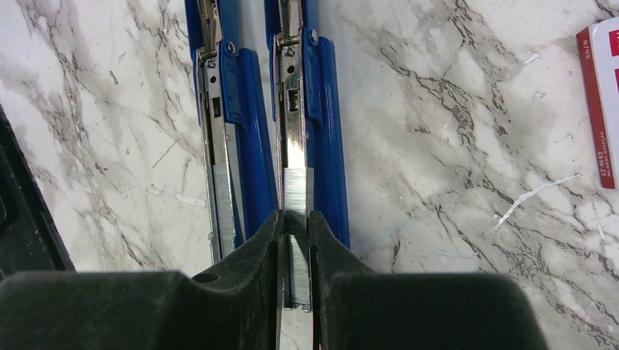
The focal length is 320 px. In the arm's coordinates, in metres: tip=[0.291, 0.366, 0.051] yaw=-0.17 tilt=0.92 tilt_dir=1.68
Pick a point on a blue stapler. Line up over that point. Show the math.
Blue stapler: pixel (226, 72)
Going straight down, the gripper lands at: (323, 209)
Offset right in the picture ≈ -0.047 m
Offset up in the picture ≈ 0.076 m
Picture right, in the arm's axes = (cos(yaw), sin(yaw)) = (cos(-0.17), sin(-0.17)) = (0.986, -0.169)
Picture up, in the arm's axes = (-sin(yaw), cos(yaw)) = (0.169, 0.986)
Move = offset right × picture right + offset up × picture up = -0.047 × (0.986, -0.169) + 0.076 × (0.169, 0.986) = (-0.033, 0.083) m
Target = tip + move = (0.291, 0.366) + (-0.033, 0.083) = (0.258, 0.449) m
Length of the move = √((-0.033)² + 0.083²) = 0.089 m
Lined up before moving (within 0.02 m)? 0.089 ≥ 0.02, so no
